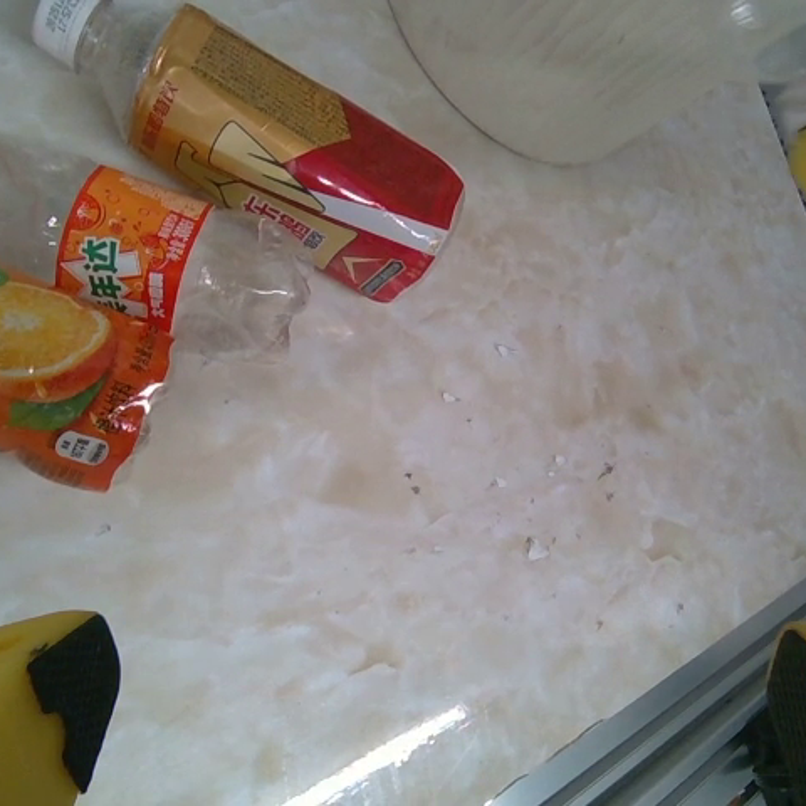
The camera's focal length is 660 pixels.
Operator: With scissors working down from the picture's top, which of the orange-labelled bottles at 31,351 or the red-and-gold bottle at 296,153 do they reach first?
Robot: The red-and-gold bottle.
Operator: To put a marker next to the orange-labelled bottles at 31,351 on the side nearest the red-and-gold bottle at 296,153, should it go on the left or right of the orange-labelled bottles at 31,351 in the photo?
Robot: Right.
Operator: If this photo were rotated 180 degrees, which side of the red-and-gold bottle at 296,153 would the orange-labelled bottles at 31,351 be on: left or right?
Robot: Right.
Operator: If this image loads line by line from the top down, which of the red-and-gold bottle at 296,153 or the orange-labelled bottles at 31,351 appears on screen first?
Robot: The red-and-gold bottle.
